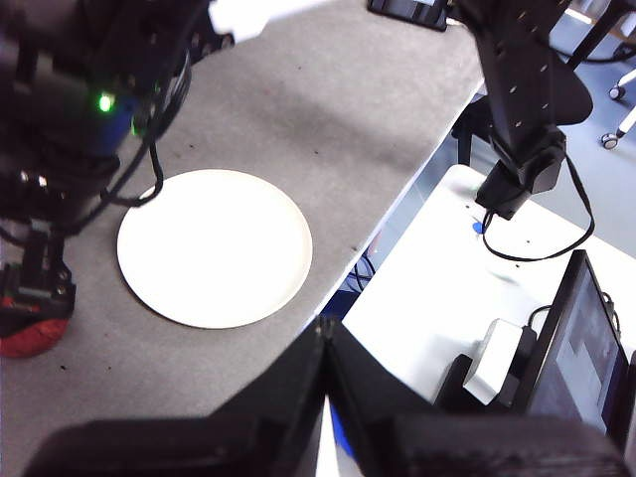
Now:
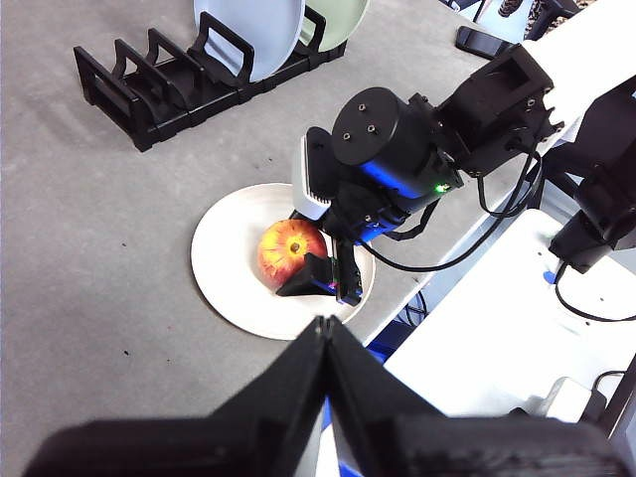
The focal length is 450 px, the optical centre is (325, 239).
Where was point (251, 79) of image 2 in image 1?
hidden
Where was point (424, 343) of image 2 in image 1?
[369, 308]
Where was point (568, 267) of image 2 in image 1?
[495, 216]
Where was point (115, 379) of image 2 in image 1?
[55, 396]
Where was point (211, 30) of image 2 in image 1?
hidden
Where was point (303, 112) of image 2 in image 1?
[220, 94]
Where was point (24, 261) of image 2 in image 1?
out of view
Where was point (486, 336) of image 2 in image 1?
[426, 292]
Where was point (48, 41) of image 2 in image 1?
out of view
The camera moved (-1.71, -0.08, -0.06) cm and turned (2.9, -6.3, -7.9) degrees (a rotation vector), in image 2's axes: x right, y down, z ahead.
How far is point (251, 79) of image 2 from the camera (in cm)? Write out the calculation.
In image 1: hidden, so can't triangulate
Depth by eye: about 62.8 cm
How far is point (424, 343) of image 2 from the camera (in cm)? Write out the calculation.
In image 1: (369, 308)
Lens distortion: small
With the camera's turn undone = (369, 308) rotated by (-2.9, 6.3, 7.9) degrees = (408, 342)
Disparity in x = 408 - 424 = -16 px
Pixels from centre = 408 - 325 = 83 px
Depth = (focal length * move right - pixels from centre * move ahead) / disparity = (450 * (-1.71) - 83 * (-0.06)) / (-16) = (-769.5 - (-4.98)) / (-16) = -764.52 / (-16) = 47.8 cm
